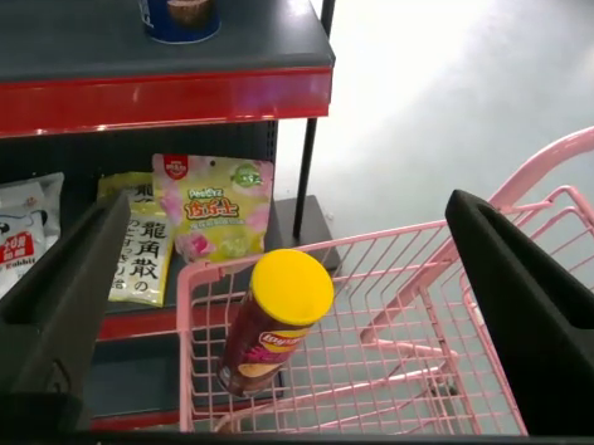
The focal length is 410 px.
Operator: Order the cart at (399, 387) and the yellow lid at (290, 282) by distance to the camera: which is closest?
Robot: the yellow lid
Operator: 9 cm of clearance, enough for the yellow lid at (290, 282)?
Robot: yep
Operator: Tell me the distance between the cart at (399, 387) and the yellow lid at (290, 282). A rough figure will do.
Robot: approx. 85 cm
